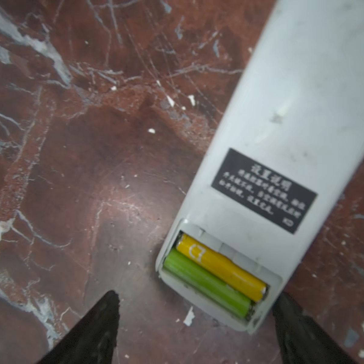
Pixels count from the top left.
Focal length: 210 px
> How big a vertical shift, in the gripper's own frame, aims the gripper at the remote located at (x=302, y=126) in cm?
up: 7.0
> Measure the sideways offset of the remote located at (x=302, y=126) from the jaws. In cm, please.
right: 4.3
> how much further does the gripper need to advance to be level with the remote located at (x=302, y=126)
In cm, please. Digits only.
1.7
